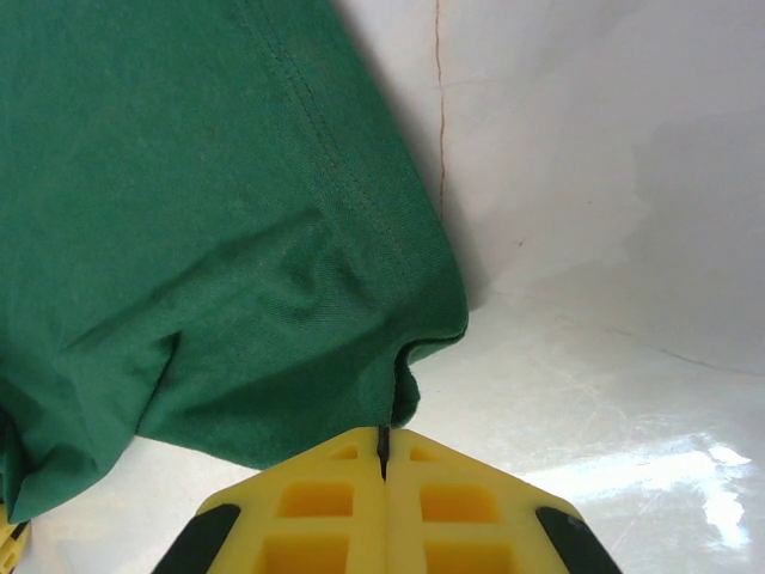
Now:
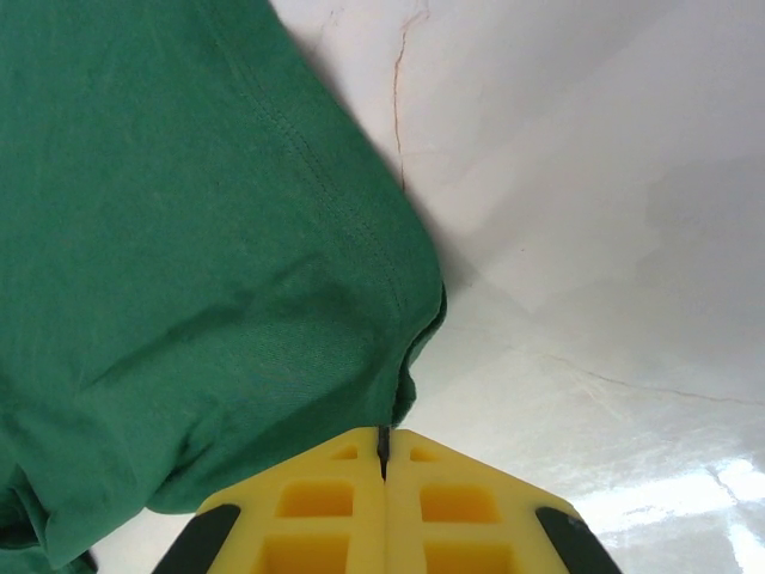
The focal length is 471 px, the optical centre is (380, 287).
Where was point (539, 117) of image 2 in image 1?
[620, 36]
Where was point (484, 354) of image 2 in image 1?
[527, 327]
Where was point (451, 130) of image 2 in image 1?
[502, 54]
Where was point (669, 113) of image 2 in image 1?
out of view
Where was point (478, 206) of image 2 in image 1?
[532, 149]
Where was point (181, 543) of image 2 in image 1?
on the gripper
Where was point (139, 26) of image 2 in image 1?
out of view
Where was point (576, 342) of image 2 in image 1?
[645, 316]
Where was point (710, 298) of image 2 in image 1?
out of view
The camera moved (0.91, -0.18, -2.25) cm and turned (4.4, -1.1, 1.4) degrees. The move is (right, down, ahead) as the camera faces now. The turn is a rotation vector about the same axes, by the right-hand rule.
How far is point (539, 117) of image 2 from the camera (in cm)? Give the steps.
Same point in image 1: (620, 36)
Lens distortion: small
Without the rotation = (620, 36) rotated by (-4.4, 1.1, -1.4) degrees = (617, 73)
Shift in x = 617 - 539 = 78 px
Pixels from centre = 617 - 380 = 237 px
Depth = (focal length × move right - pixels from centre × move ahead) / shift = (471 × 0.91 - 237 × (-2.25)) / 78 = (428.61 - (-533.25)) / 78 = 961.86 / 78 = 12.3 cm
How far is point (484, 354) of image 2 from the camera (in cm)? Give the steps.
Same point in image 1: (527, 327)
Lens distortion: small
Without the rotation = (527, 327) rotated by (-4.4, 1.1, -1.4) degrees = (540, 360)
Shift in x = 540 - 484 = 56 px
Pixels from centre = 540 - 380 = 160 px
Depth = (focal length × move right - pixels from centre × move ahead) / shift = (471 × 0.91 - 160 × (-2.25)) / 56 = (428.61 - (-360)) / 56 = 788.61 / 56 = 14.1 cm
